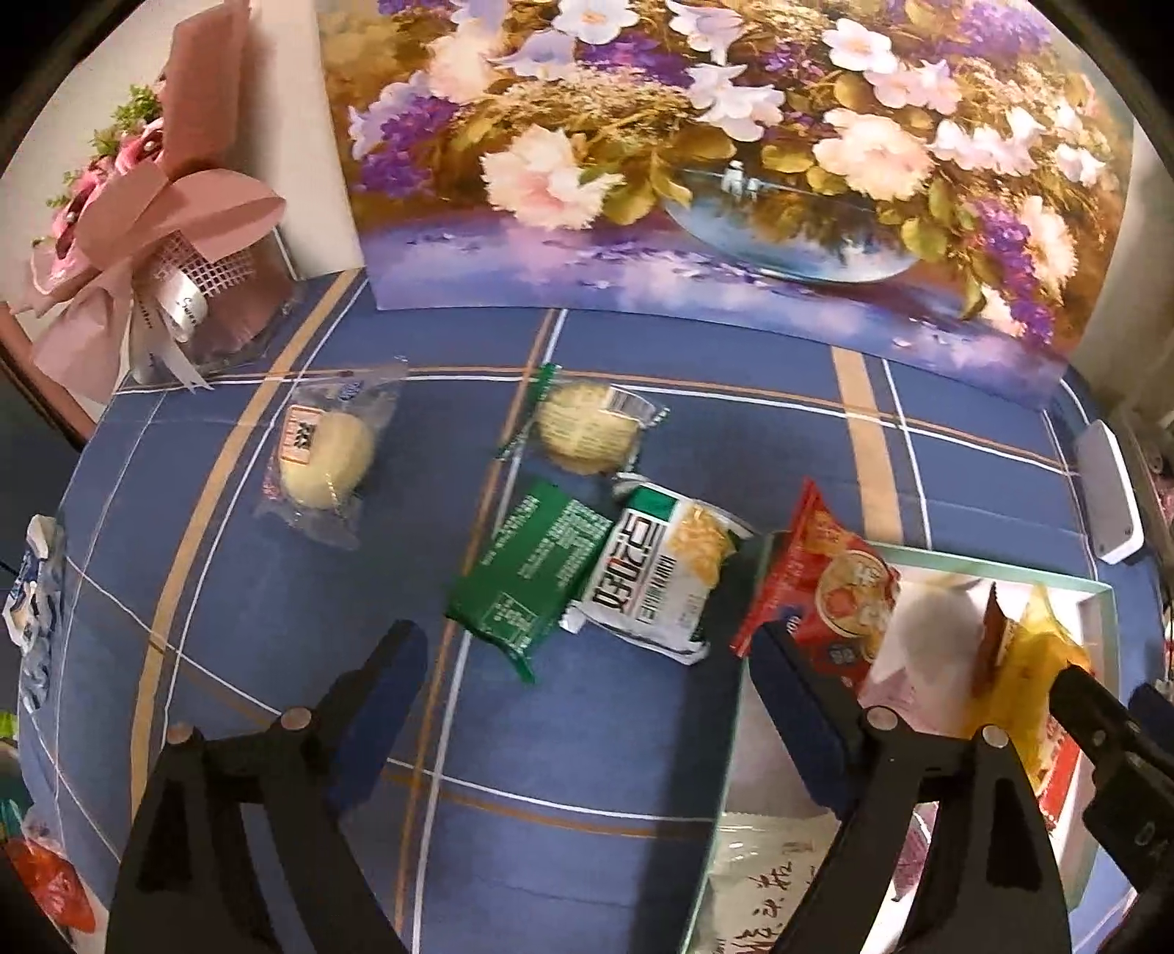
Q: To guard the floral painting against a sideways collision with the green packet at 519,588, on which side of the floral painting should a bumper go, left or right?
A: left
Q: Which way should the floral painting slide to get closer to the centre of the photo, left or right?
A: left
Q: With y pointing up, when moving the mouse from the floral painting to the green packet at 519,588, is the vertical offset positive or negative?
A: negative
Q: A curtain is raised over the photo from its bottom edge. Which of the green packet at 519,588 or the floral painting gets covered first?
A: the green packet
